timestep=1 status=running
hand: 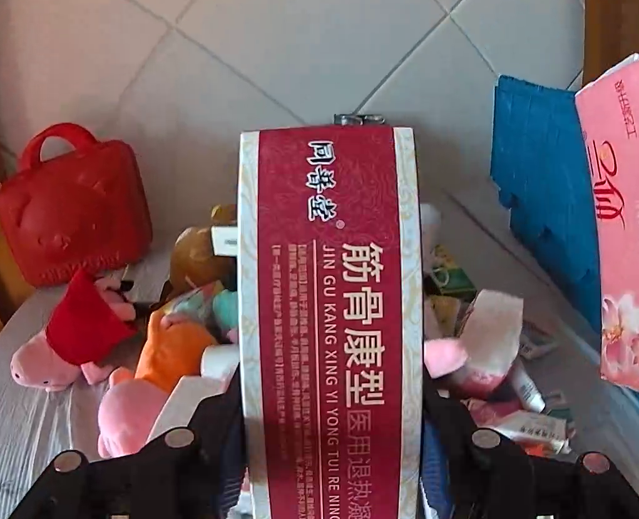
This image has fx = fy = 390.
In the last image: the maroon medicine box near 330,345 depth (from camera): 9.2 centimeters
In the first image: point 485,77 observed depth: 77.2 centimeters
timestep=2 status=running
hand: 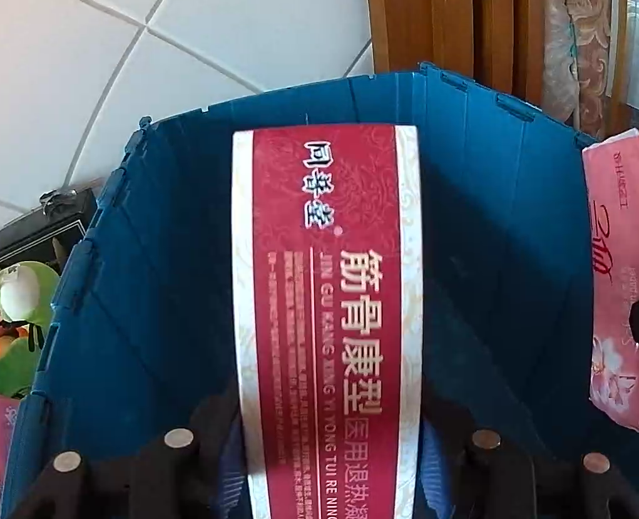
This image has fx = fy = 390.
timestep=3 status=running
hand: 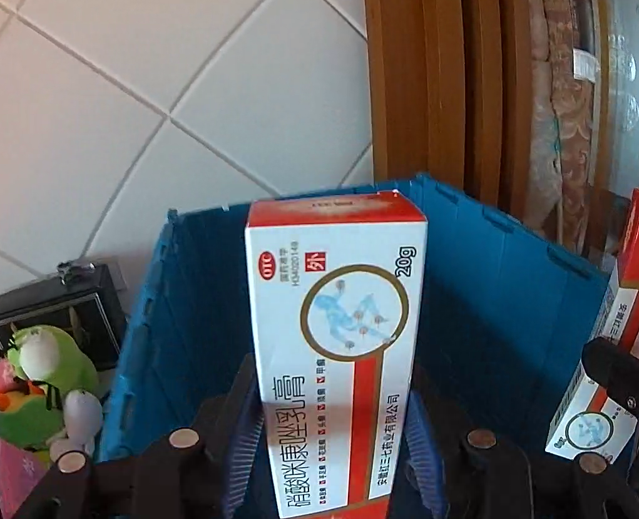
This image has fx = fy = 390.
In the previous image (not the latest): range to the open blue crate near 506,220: 36.2 centimeters
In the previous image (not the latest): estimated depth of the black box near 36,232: 50.8 centimeters
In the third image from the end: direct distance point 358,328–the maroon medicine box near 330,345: 0.8 centimeters
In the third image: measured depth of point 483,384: 43.9 centimeters
